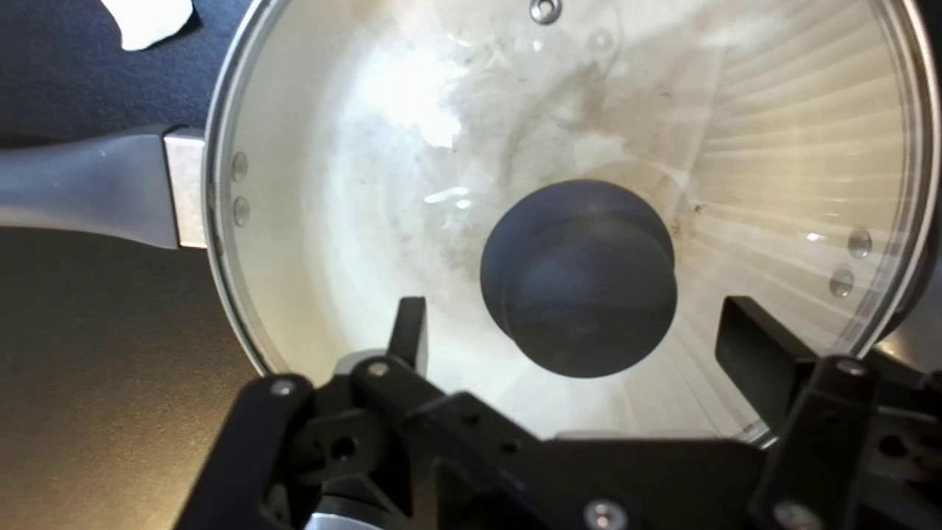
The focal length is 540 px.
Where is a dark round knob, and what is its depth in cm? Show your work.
Location: (589, 294)
Edge pixels: (515, 205), (653, 349)
Size in the image = √((653 − 515)² + (349 − 205)²) = 199 px
Real size ≈ 6.2 cm
Depth = focal length × real size / size in the image = 540 × 6.2 / 199 = 16.8 cm
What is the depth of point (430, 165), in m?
0.267
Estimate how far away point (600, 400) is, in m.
0.315
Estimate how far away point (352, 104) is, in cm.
25.4
